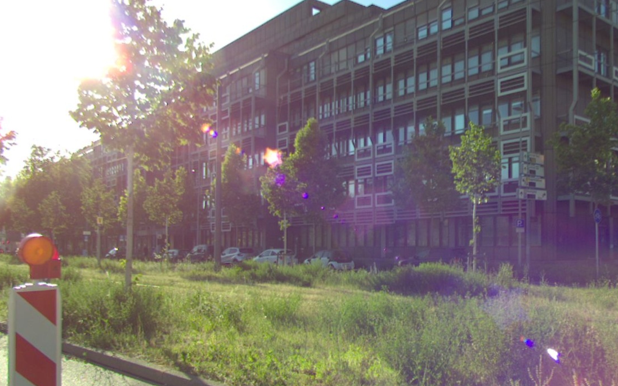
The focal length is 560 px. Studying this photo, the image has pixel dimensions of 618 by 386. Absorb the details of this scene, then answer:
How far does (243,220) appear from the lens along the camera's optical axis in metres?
47.9

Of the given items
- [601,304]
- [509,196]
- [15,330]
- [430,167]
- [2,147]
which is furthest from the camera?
[509,196]

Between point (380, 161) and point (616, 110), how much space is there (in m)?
22.8

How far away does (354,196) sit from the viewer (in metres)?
48.5

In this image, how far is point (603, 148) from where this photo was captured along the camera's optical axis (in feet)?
79.2

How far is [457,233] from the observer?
40629mm

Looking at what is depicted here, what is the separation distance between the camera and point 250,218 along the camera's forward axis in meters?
48.2

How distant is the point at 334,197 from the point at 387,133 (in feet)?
29.5

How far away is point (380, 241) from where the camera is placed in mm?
46896

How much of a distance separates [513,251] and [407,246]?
10272 mm

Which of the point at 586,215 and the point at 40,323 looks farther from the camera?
the point at 586,215

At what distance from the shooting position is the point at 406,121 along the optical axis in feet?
149

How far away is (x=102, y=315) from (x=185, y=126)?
3.73 metres

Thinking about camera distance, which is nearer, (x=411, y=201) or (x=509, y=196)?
(x=411, y=201)

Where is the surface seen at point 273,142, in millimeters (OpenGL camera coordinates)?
(-3465, 5017, -58728)

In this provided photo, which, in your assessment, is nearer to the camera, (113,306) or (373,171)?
(113,306)

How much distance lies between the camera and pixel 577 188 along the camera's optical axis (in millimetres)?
25933

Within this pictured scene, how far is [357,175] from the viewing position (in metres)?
48.6

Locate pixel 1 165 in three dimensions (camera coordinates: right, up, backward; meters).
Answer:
(-8.72, 0.74, -17.11)

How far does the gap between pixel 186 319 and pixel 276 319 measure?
1.55 meters

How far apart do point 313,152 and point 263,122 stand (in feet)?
65.7

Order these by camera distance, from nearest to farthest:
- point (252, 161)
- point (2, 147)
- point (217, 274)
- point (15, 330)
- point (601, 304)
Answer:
point (15, 330) < point (601, 304) < point (2, 147) < point (217, 274) < point (252, 161)

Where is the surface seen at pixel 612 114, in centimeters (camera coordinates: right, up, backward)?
(1392, 353, -2481)
